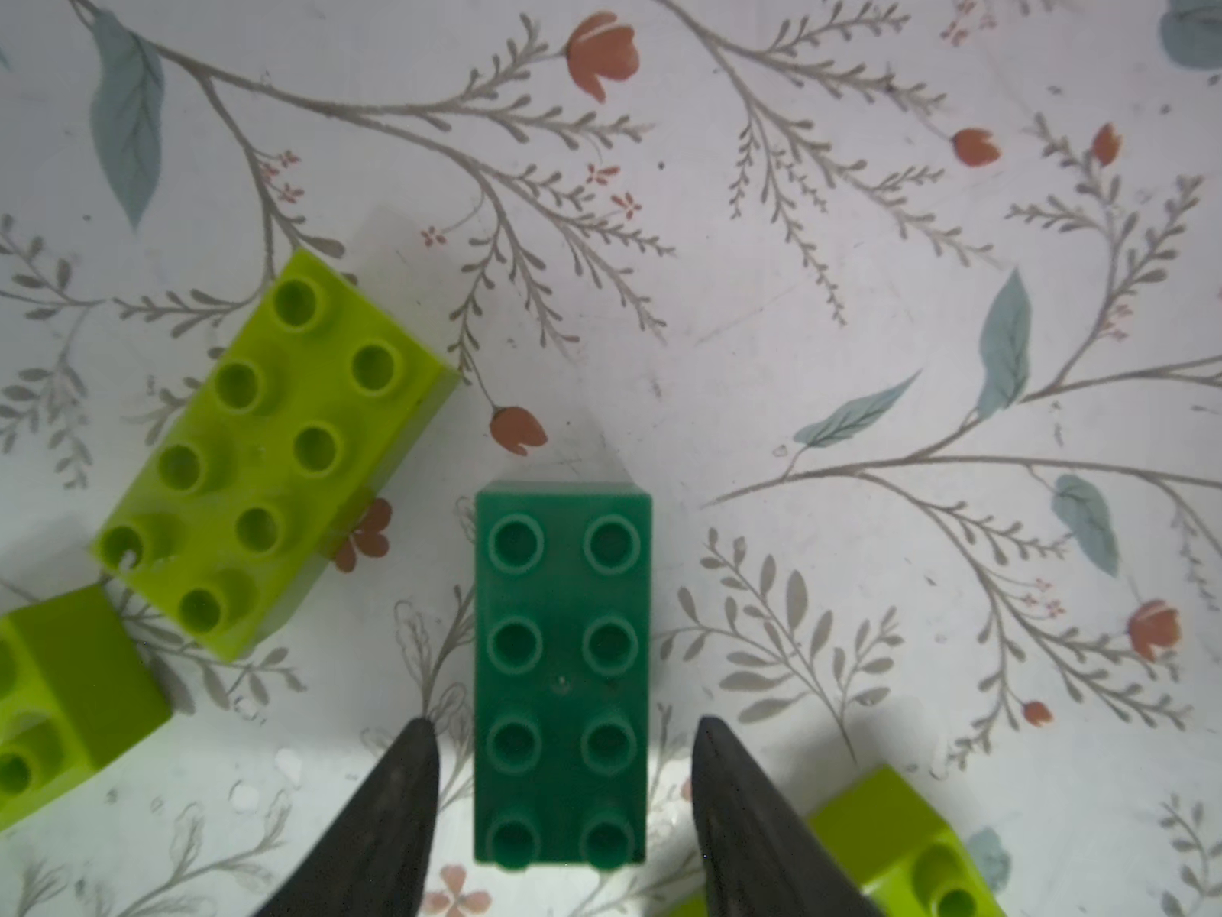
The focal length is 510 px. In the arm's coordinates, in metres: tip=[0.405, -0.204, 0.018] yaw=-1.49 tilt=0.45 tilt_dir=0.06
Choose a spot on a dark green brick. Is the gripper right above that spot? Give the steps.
Dark green brick: at (563, 634)
Going straight down, the gripper lands at: (572, 743)
Gap right in the picture ≈ -0.001 m
Gap up in the picture ≈ 0.021 m
Picture right, in the arm's axes = (cos(yaw), sin(yaw)) = (cos(-1.49), sin(-1.49)) = (0.081, -0.997)
Picture up, in the arm's axes = (-sin(yaw), cos(yaw)) = (0.997, 0.081)
Move = gap right · picture right + gap up · picture up = -0.001 · (0.081, -0.997) + 0.021 · (0.997, 0.081) = (0.021, 0.003) m
Target = tip + move = (0.405, -0.204) + (0.021, 0.003) = (0.426, -0.201) m
Length of the move = √(0.021² + 0.003²) = 0.021 m
Lined up (within 0.02 m)? 0.021 ≥ 0.02, so no
